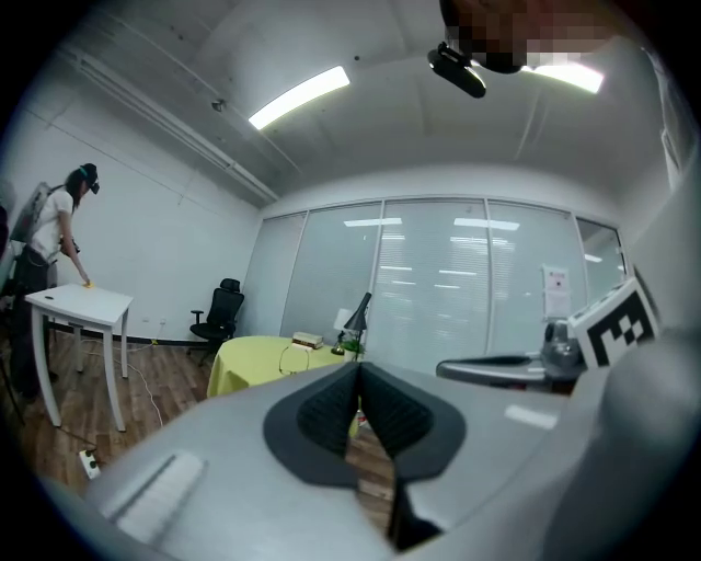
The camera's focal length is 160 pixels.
Camera-to-table seen at (257, 359) range, in feet? It's about 2.6 ft away.
Camera-to-point (233, 221) range, in feet? It's about 7.9 ft away.
Camera-to-point (370, 163) range, in feet? It's about 6.8 ft away.
